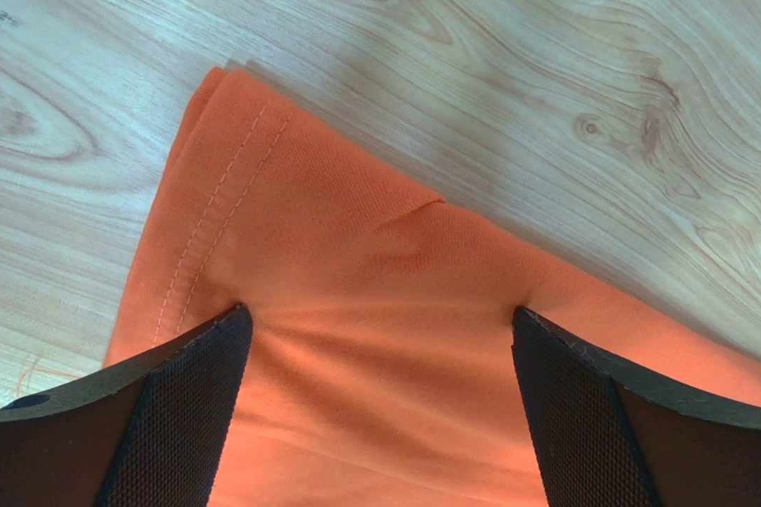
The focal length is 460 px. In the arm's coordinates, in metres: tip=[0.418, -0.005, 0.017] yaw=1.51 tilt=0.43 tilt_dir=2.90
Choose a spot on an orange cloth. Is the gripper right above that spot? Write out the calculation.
Orange cloth: at (380, 280)
Going straight down, the gripper lands at: (379, 313)
Error right in the picture ≈ -0.001 m
Error up in the picture ≈ 0.013 m
Picture right, in the arm's axes = (cos(yaw), sin(yaw)) = (cos(1.51), sin(1.51)) = (0.061, 0.998)
Picture up, in the arm's axes = (-sin(yaw), cos(yaw)) = (-0.998, 0.061)
Move = error right × picture right + error up × picture up = -0.001 × (0.061, 0.998) + 0.013 × (-0.998, 0.061) = (-0.013, 0.000) m
Target = tip + move = (0.418, -0.005) + (-0.013, 0.000) = (0.405, -0.005) m
Length of the move = √((-0.013)² + 0.000²) = 0.013 m
Lined up (within 0.02 m)? 0.013 < 0.02, so yes
